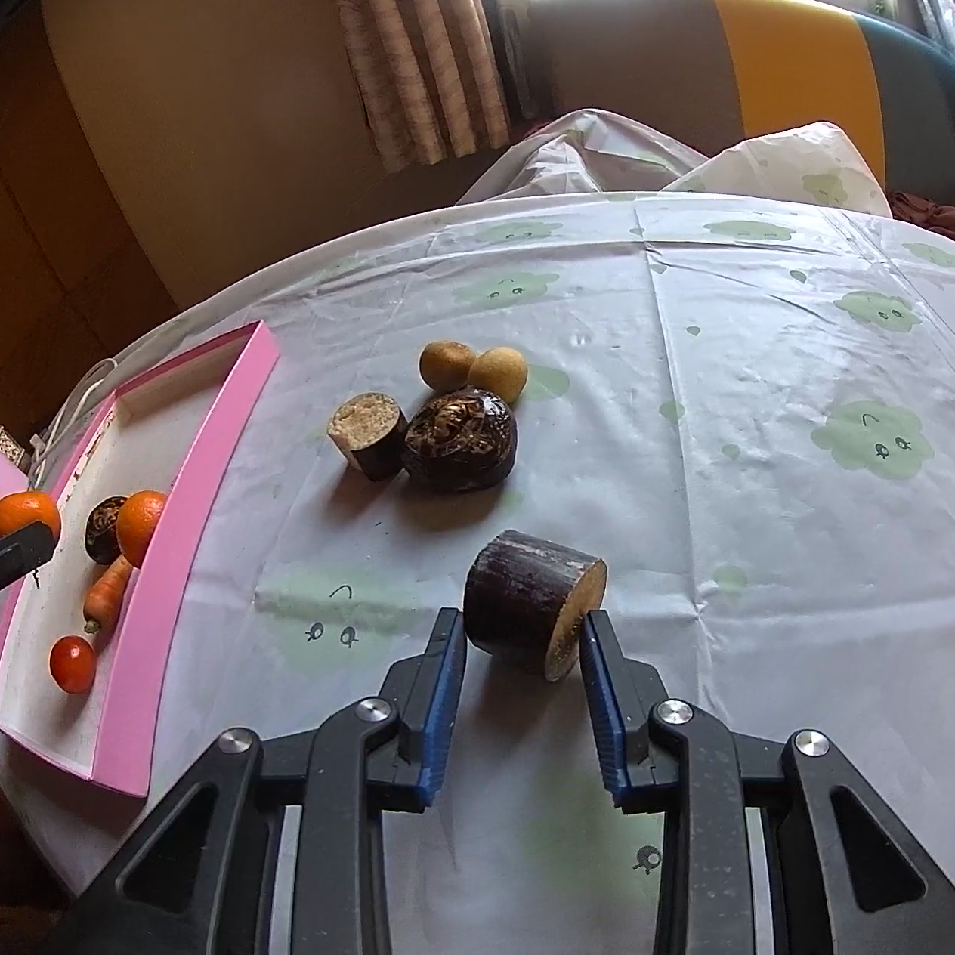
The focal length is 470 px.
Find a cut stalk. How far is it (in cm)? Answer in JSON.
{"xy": [533, 612], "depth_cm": 10.8}
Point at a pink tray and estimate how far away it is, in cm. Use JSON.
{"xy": [168, 516], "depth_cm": 16.9}
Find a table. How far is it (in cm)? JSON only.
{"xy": [789, 395], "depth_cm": 17.5}
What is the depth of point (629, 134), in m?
0.520
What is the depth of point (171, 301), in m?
1.275
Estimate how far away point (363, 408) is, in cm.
18.8
